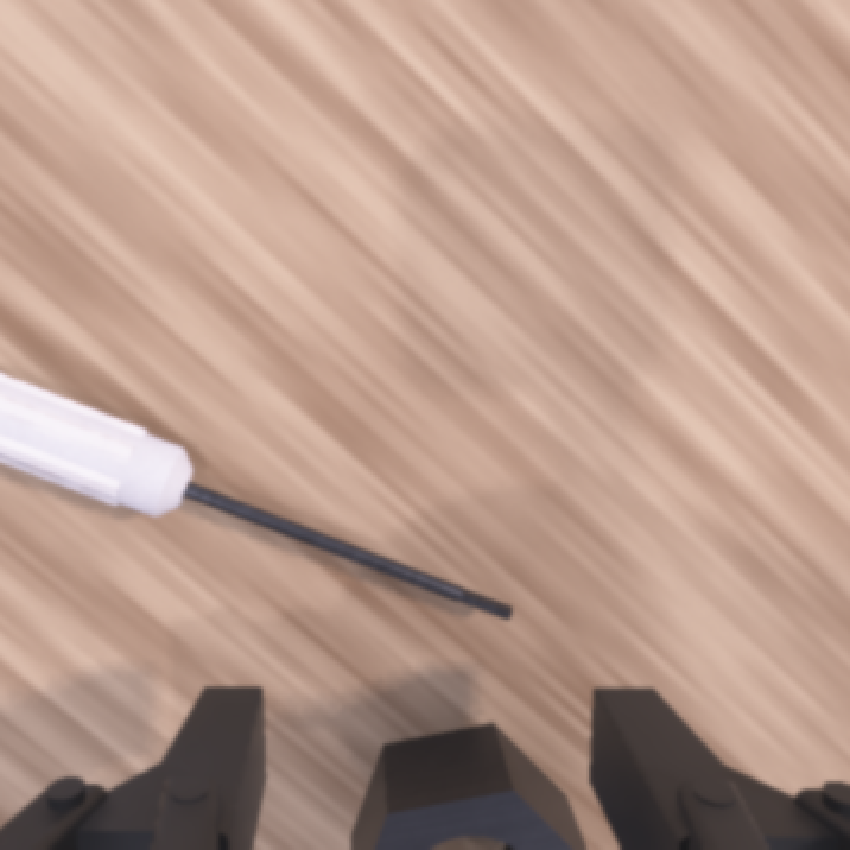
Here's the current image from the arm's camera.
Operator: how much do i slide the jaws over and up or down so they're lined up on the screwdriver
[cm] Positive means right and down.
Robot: [-5.1, -4.2]
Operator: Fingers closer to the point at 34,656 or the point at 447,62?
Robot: point at 34,656
